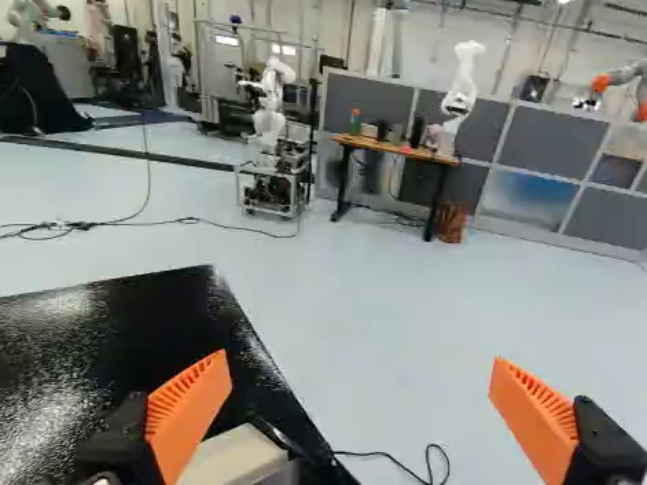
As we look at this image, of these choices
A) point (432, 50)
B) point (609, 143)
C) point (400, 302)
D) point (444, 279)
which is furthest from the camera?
point (432, 50)

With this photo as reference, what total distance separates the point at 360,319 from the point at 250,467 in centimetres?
157.8

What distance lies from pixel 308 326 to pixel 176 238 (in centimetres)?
129.4

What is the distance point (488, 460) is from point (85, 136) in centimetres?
560.1

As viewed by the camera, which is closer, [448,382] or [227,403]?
[227,403]

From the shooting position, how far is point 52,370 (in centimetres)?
37.8

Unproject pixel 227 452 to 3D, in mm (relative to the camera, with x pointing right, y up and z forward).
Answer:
(-91, -199, 297)

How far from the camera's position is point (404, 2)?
9.985 ft

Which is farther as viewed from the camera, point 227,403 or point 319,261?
point 319,261

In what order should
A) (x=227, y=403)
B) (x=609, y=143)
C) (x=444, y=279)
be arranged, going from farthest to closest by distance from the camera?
1. (x=609, y=143)
2. (x=444, y=279)
3. (x=227, y=403)

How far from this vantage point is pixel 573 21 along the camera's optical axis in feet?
20.949

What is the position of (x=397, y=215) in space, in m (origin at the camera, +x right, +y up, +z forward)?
(0.809, 0.282, 3.548)

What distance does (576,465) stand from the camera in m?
0.091

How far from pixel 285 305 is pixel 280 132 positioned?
157.2 centimetres

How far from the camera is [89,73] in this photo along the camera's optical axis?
689.0cm

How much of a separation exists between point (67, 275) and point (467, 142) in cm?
322.8

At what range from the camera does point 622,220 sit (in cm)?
294.9

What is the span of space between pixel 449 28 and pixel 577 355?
24.244ft

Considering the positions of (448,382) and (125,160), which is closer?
(448,382)

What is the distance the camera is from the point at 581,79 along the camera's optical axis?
6.648m

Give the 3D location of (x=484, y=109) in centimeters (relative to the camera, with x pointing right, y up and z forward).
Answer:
(147.9, 120.9, 304.6)

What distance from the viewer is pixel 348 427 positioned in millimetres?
1186

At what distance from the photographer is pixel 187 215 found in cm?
286.0
